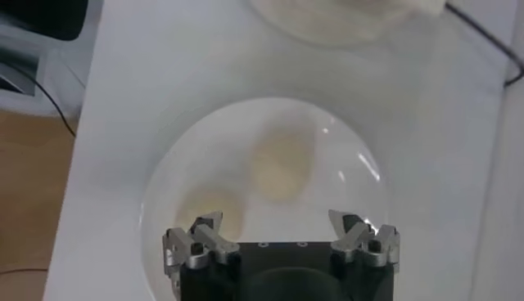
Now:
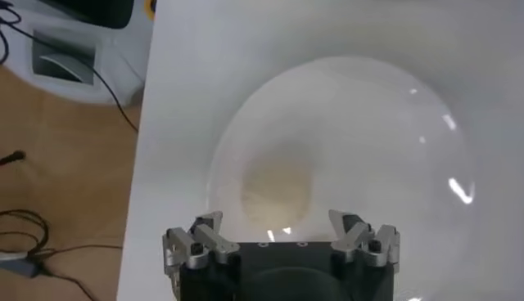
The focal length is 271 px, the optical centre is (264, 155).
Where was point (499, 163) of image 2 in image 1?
[407, 193]
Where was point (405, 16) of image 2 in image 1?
[331, 65]
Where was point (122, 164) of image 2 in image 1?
[63, 180]
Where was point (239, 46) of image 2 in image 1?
[180, 80]
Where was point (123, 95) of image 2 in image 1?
[69, 107]
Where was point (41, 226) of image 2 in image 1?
out of view
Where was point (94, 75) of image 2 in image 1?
[36, 87]
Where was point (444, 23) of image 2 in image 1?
[363, 73]
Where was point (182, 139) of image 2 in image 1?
[118, 166]
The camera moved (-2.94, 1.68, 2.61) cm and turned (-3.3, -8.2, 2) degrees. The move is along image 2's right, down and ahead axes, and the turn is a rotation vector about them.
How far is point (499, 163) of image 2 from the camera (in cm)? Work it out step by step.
Same point in image 1: (407, 193)
Lens distortion: small
Without the rotation = (407, 193) rotated by (3.3, 8.2, -2) degrees = (461, 174)
Disparity in x = 461 − 499 = -38 px
Pixels from centre = 461 − 264 = 197 px
Depth = (focal length × move right − pixels from centre × move ahead) / disparity = (271 × (-2.94) − 197 × 2.61) / (-38) = (-796.74 − 514.17) / (-38) = -1310.91 / (-38) = 34.5 cm
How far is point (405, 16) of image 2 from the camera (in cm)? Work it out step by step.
Same point in image 1: (331, 65)
Lens distortion: small
Without the rotation = (331, 65) rotated by (3.3, 8.2, -2) degrees = (372, 39)
Disparity in x = 372 − 405 = -33 px
Pixels from centre = 372 − 264 = 108 px
Depth = (focal length × move right − pixels from centre × move ahead) / disparity = (271 × (-2.94) − 108 × 2.61) / (-33) = (-796.74 − 281.88) / (-33) = -1078.62 / (-33) = 32.7 cm
